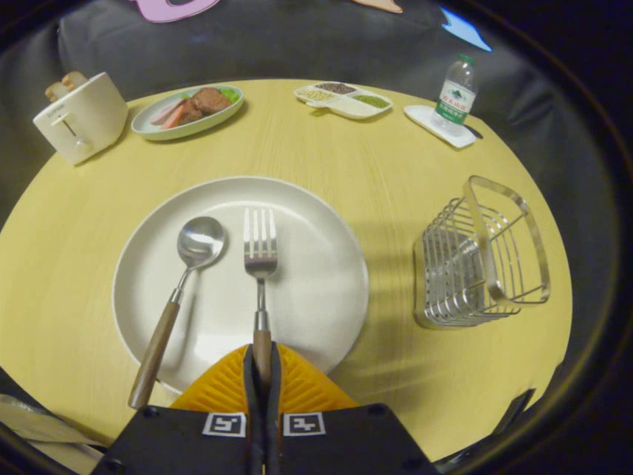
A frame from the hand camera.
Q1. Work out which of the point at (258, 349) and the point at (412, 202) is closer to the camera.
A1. point at (258, 349)

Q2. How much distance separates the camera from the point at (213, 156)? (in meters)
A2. 0.289

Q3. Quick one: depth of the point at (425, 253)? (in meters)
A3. 0.201

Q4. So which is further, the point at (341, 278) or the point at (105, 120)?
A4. point at (105, 120)

